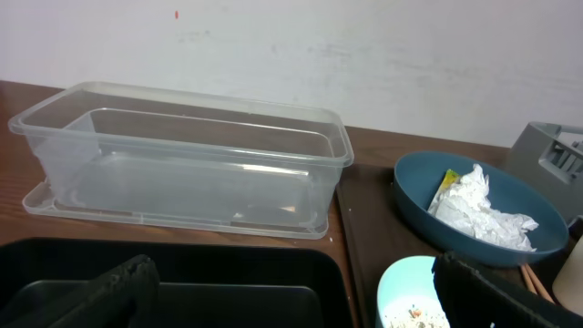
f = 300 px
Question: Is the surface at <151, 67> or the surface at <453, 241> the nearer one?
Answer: The surface at <453, 241> is closest.

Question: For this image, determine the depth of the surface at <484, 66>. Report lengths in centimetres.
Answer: It's 55.8 cm away.

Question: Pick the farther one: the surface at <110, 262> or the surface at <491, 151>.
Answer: The surface at <491, 151>.

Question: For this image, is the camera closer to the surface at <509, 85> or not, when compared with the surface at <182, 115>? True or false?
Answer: False

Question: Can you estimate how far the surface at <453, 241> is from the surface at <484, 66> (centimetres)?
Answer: Roughly 41.1 cm.

